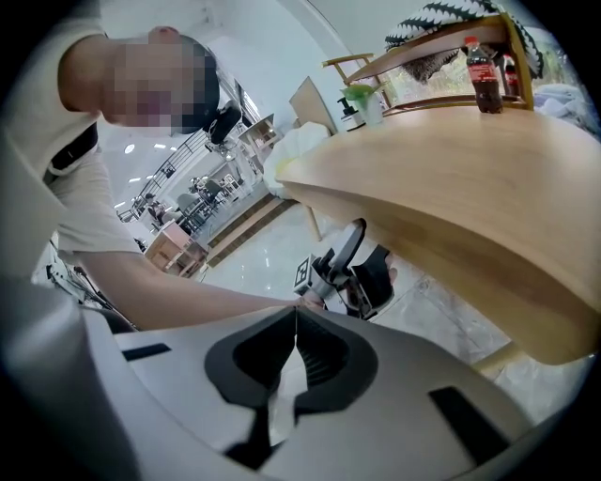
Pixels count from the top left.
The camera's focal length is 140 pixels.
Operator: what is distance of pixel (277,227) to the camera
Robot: 1.330 metres.
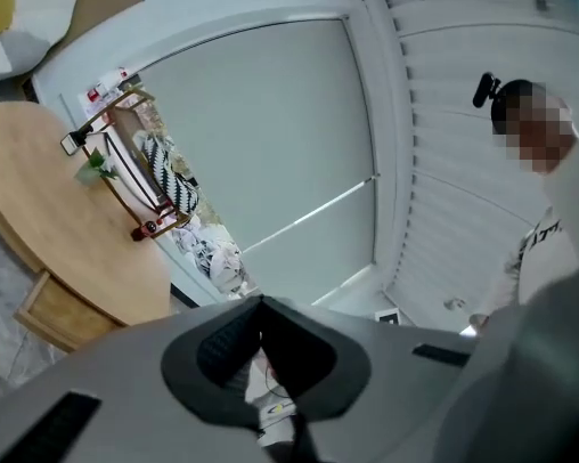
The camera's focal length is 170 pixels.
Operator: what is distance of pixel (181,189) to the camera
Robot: 0.707 metres.
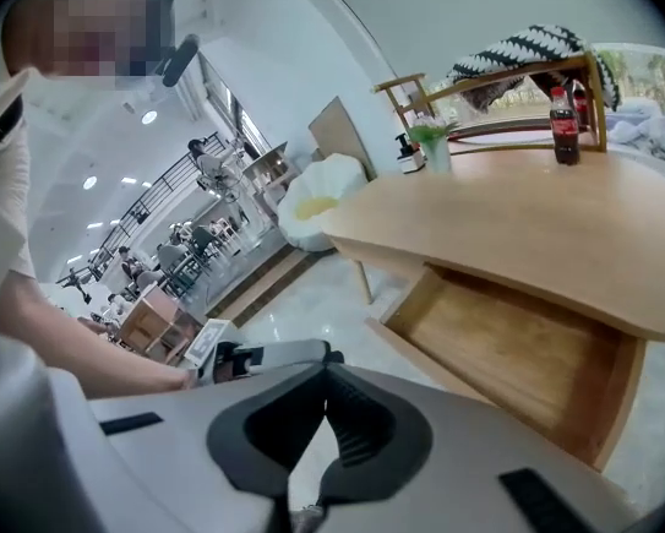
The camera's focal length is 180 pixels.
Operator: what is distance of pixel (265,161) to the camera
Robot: 1.878 metres.
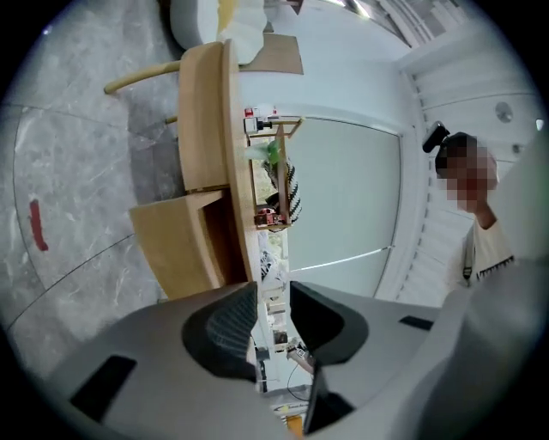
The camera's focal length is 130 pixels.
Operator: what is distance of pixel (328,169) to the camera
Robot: 1.283 metres.
